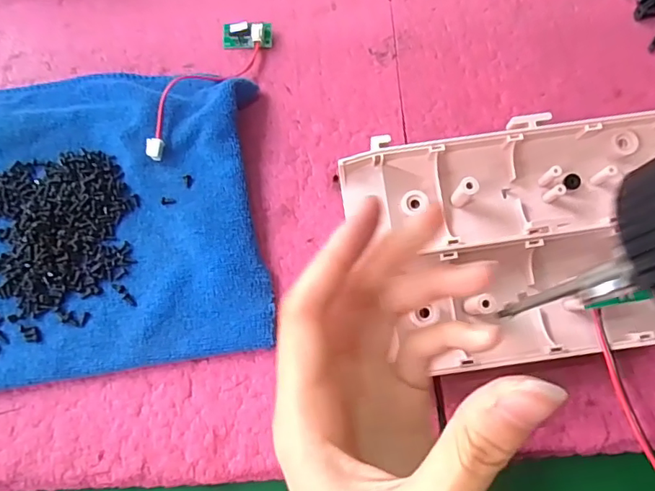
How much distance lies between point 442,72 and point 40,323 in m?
0.246

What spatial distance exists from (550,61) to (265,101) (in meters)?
0.162

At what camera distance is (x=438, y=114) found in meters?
0.283

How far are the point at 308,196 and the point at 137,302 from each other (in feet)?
0.322

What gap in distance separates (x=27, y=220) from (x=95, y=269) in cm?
4.7

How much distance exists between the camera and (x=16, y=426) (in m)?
0.234

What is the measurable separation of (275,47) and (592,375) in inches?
9.59

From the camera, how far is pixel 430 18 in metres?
0.310

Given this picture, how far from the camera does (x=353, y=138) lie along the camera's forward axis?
281mm

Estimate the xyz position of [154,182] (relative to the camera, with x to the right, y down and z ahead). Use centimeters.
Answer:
(-9.0, -3.3, 27.1)

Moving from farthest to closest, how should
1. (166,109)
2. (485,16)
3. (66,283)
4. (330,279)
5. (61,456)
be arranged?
(485,16)
(166,109)
(66,283)
(61,456)
(330,279)

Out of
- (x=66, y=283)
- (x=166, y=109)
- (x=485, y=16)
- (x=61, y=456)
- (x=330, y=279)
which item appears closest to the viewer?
(x=330, y=279)

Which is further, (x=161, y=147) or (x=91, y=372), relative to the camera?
(x=161, y=147)

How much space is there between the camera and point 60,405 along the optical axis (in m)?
0.235

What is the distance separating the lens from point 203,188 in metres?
0.264

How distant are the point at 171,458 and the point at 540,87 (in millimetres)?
264

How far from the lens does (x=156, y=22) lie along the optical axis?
1.078 ft

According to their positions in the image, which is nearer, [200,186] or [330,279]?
[330,279]

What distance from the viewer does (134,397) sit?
23.4 cm

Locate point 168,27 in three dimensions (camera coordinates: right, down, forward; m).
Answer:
(-0.099, -0.136, 0.326)

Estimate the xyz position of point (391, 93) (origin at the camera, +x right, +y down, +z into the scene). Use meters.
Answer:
(0.036, -0.085, 0.292)

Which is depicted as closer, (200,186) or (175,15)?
(200,186)

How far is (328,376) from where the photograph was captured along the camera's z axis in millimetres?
161
